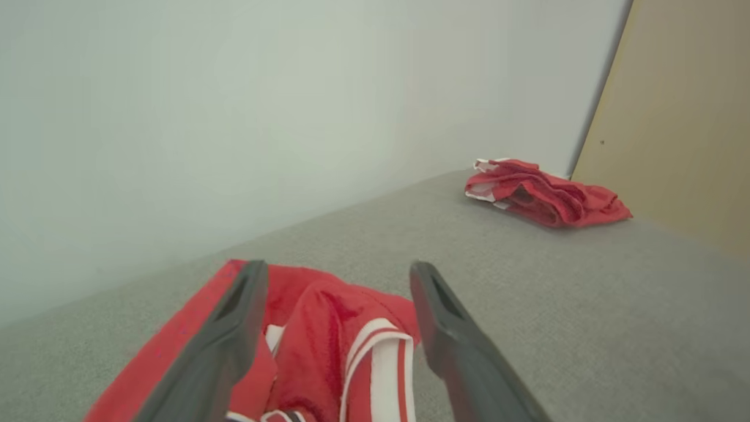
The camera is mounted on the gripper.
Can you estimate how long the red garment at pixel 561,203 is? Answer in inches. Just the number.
6.7
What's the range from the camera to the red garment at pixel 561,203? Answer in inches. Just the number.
15.1
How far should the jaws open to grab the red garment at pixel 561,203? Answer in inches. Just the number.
2.1
